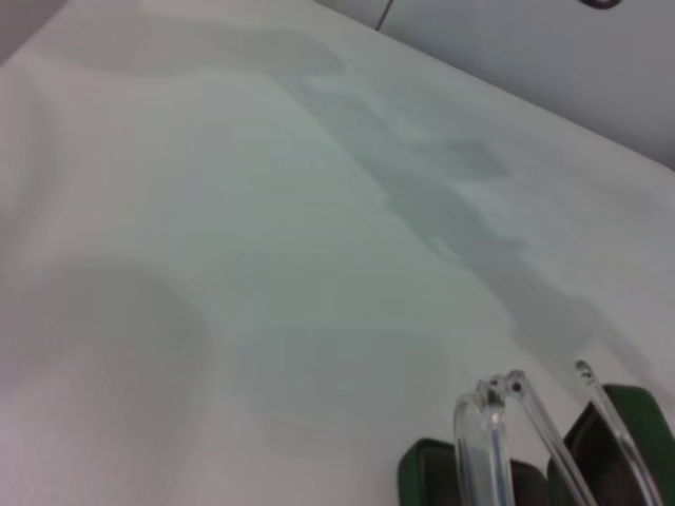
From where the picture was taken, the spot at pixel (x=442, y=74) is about 63 centimeters away.
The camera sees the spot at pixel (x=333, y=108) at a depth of 48 centimeters.
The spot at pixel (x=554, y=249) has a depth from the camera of 48 centimeters.
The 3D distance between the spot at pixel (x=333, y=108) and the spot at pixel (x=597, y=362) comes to 25 centimeters.
